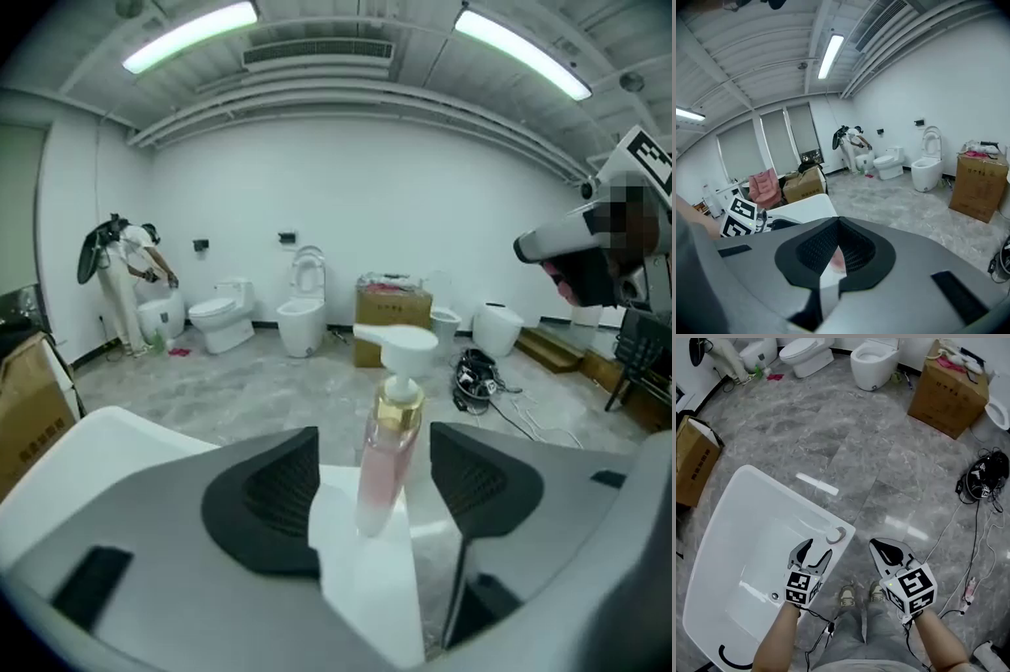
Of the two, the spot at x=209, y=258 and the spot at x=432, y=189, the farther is the spot at x=209, y=258.
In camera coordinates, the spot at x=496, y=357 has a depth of 5.7 ft.
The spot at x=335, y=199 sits 6.1 ft from the camera.
